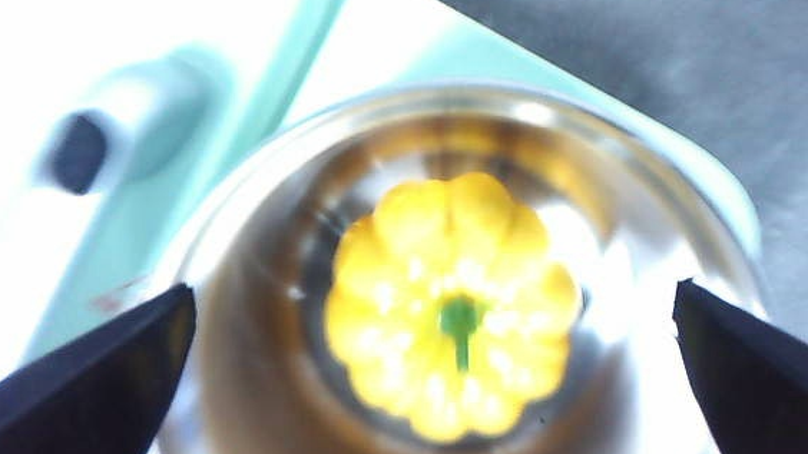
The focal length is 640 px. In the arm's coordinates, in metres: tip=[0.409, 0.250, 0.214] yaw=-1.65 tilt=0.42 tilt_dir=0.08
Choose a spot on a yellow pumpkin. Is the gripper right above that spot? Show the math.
Yellow pumpkin: at (453, 327)
Going straight down, the gripper lands at: (450, 260)
Gap right in the picture: about 0.002 m
Gap up in the picture: about -0.019 m
Picture right, in the arm's axes = (cos(yaw), sin(yaw)) = (cos(-1.65), sin(-1.65)) = (-0.079, -0.997)
Picture up, in the arm's axes = (-sin(yaw), cos(yaw)) = (0.997, -0.079)
Move = gap right * picture right + gap up * picture up = 0.002 * (-0.079, -0.997) + (-0.019) * (0.997, -0.079) = (-0.019, 0.000) m
Target = tip + move = (0.409, 0.250) + (-0.019, 0.000) = (0.390, 0.250) m
Length of the move = sqrt((-0.019)^2 + 0.000^2) = 0.019 m
Lined up (within 0.02 m)? 0.019 < 0.02, so yes
